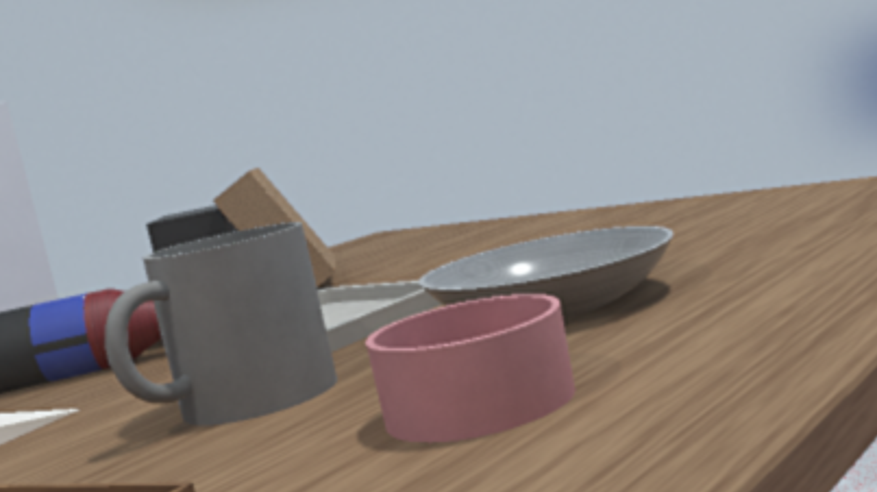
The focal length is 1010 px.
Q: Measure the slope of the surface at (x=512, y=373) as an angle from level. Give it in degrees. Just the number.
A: 89
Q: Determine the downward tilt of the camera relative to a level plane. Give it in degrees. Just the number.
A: 7
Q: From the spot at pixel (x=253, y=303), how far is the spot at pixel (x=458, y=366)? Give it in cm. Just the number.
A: 14.9
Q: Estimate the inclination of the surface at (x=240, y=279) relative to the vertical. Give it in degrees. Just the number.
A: 0
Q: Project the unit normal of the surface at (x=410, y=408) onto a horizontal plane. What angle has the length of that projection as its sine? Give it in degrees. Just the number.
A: 89
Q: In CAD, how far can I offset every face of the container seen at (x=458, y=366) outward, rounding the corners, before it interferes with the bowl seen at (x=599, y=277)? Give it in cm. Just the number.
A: 6.4
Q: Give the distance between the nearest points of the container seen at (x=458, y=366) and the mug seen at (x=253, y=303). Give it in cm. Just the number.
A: 7.2
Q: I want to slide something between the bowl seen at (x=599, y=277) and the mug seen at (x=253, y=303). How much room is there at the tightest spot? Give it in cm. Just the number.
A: 6.7
